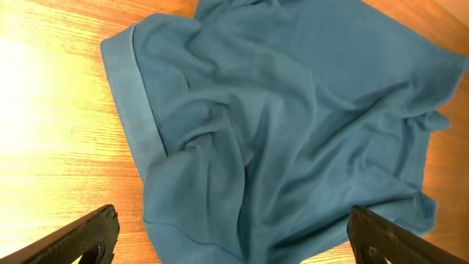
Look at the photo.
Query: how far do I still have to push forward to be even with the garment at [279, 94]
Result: 8.8 inches.
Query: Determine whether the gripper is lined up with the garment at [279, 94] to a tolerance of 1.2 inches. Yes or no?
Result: No.
